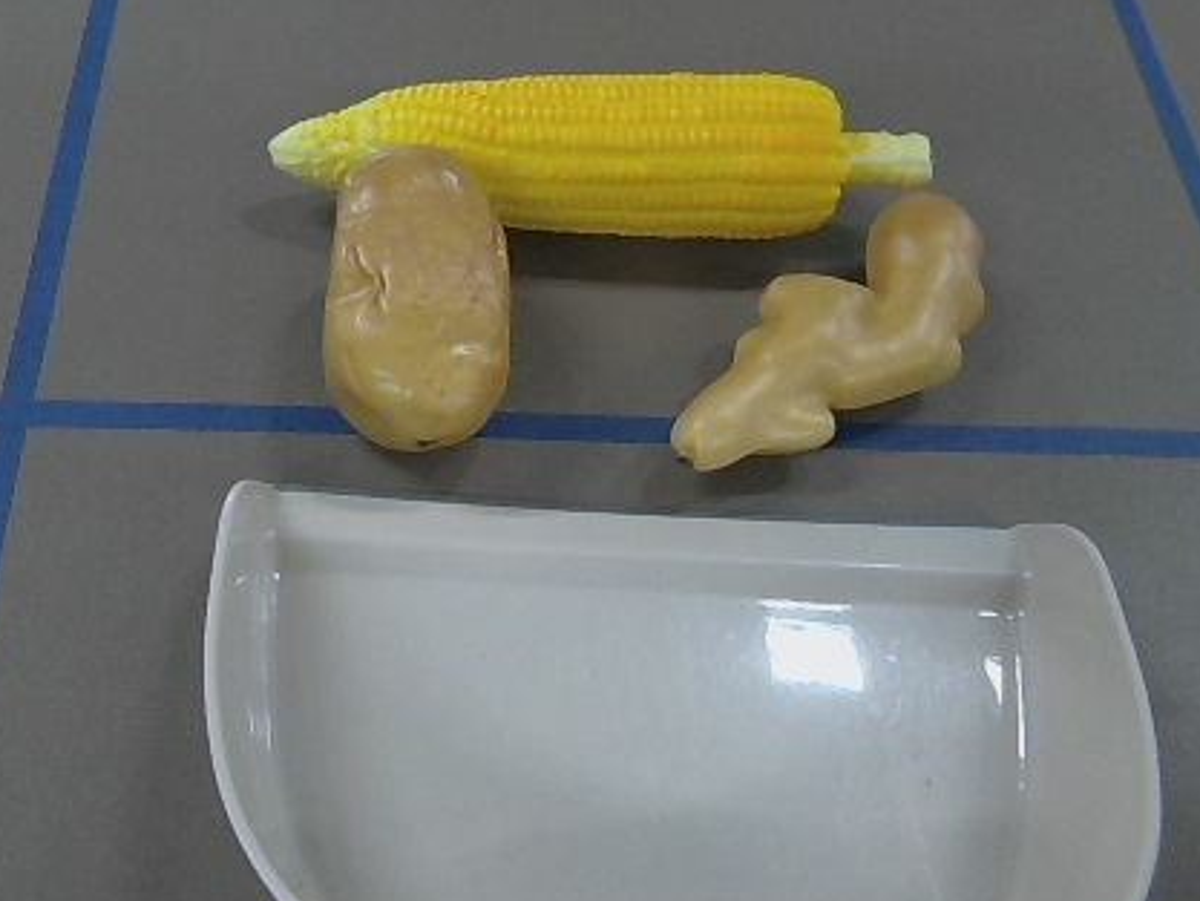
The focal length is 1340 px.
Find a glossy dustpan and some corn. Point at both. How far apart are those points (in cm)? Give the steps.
Glossy dustpan: at (720, 818), depth ≈ 34.3 cm
Corn: at (574, 151), depth ≈ 41.2 cm
Difference in the image plane ≈ 19.3 cm
Depth difference = 41.2 − 34.3 = 6.9 cm
Total distance = √(difference in the image plane² + depth difference²) = √(19.3² + 6.9²) = 20.5 cm
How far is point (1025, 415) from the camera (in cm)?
41.7
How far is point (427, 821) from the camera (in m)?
0.34
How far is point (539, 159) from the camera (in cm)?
41.3
